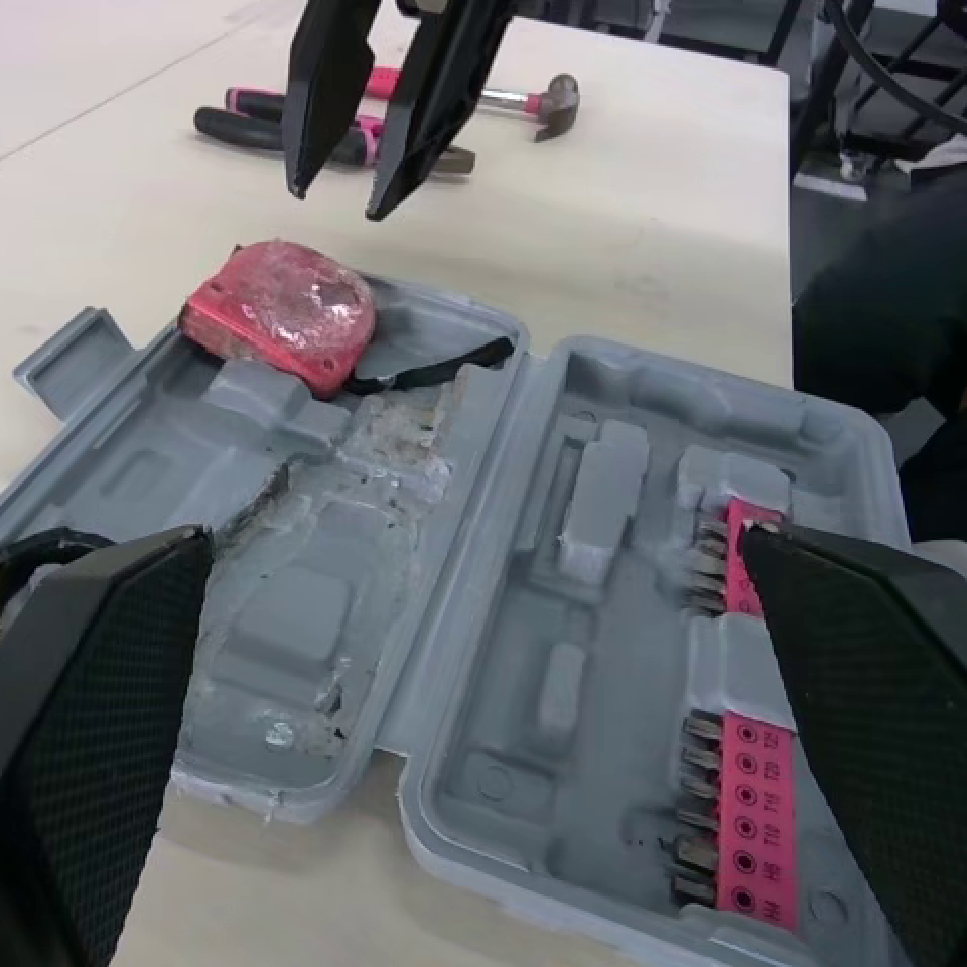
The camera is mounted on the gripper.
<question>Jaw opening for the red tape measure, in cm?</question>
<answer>6.0</answer>
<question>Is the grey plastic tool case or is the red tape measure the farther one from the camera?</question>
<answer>red tape measure</answer>
